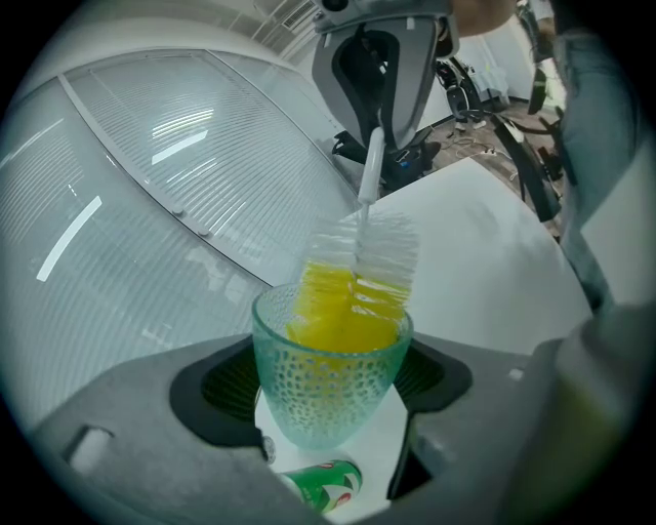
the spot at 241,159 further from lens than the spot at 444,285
Yep.
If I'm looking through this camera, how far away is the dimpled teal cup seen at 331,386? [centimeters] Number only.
4.7
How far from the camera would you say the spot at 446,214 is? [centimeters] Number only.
28.7
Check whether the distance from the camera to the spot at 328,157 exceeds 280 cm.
Nope.
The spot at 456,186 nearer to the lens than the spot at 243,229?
Yep.
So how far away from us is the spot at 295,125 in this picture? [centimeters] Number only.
94.6
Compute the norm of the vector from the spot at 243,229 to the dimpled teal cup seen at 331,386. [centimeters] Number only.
54.7
